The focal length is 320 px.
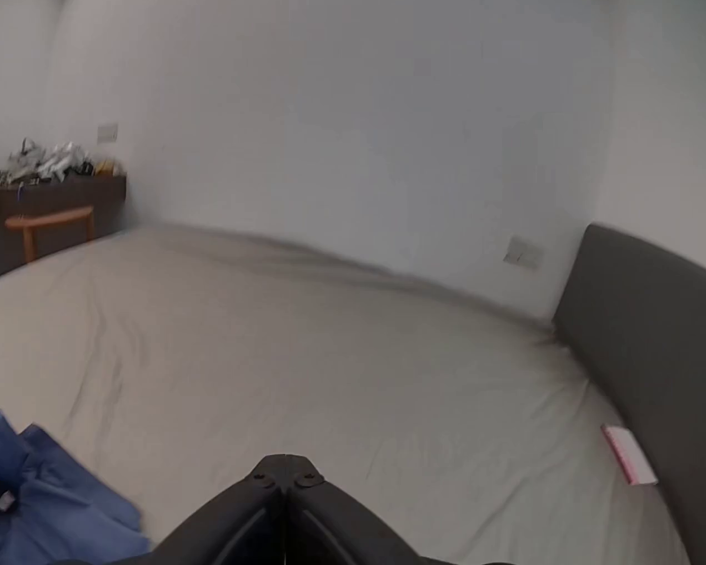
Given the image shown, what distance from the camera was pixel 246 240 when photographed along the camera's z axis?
4.335 ft

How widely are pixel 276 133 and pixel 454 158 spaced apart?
0.740 meters

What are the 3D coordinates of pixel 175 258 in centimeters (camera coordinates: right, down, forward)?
(-61.6, -10.2, 99.0)

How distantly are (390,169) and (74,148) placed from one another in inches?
57.93

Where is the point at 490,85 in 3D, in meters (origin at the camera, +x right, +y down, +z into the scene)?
(0.597, -0.812, 1.088)

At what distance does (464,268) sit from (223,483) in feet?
4.080

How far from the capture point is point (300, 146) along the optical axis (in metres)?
1.253

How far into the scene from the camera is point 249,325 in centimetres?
69.8

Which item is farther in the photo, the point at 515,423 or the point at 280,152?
the point at 280,152

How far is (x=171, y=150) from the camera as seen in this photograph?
1.298 metres

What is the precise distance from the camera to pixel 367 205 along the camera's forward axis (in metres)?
1.304

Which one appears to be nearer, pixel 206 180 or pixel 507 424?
pixel 507 424

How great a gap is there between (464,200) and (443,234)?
0.167 metres

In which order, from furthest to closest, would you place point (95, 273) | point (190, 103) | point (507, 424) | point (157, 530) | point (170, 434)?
point (190, 103)
point (95, 273)
point (507, 424)
point (170, 434)
point (157, 530)

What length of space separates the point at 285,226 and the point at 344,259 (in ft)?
0.982

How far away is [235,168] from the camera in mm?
1306

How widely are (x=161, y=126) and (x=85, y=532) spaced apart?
1660 millimetres

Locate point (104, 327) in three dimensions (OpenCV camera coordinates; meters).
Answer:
(-0.531, 0.084, 0.529)

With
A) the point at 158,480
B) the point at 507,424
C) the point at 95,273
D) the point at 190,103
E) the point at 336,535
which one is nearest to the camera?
the point at 336,535

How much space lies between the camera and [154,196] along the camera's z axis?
138.0 centimetres

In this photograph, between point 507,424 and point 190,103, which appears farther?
point 190,103

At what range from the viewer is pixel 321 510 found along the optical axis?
0.067 meters

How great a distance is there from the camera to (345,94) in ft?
3.835
